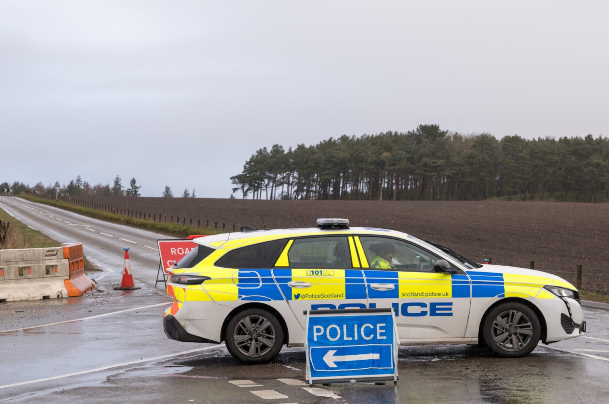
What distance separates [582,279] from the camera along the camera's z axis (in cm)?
2526

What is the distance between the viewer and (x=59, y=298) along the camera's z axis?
17993mm

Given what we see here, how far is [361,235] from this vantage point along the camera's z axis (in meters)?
10.0

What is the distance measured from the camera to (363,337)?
8606 mm

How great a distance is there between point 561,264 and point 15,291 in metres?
20.9

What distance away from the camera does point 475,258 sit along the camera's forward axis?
32280mm

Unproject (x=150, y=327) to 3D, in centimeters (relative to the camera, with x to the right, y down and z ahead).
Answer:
(-265, 216, 1334)

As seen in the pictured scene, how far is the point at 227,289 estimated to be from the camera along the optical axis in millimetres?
9759

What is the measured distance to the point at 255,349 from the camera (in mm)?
9745

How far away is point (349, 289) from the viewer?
9.71m

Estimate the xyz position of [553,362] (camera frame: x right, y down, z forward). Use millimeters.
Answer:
(3192, 2056, 9860)

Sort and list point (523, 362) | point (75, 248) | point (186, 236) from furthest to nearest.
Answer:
1. point (186, 236)
2. point (75, 248)
3. point (523, 362)

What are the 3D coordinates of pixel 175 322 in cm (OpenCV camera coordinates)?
(-163, 154, 983)

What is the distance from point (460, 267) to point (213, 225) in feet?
160

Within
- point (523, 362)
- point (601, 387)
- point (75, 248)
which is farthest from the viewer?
point (75, 248)

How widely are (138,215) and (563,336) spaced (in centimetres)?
7022

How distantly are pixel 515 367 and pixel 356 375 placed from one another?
2262mm

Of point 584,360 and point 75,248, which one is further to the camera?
point 75,248

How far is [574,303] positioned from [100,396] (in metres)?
6.16

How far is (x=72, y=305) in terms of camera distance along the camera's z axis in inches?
656

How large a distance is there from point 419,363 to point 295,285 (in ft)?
6.18

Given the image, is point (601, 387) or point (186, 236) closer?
point (601, 387)

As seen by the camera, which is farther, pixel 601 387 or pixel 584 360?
pixel 584 360
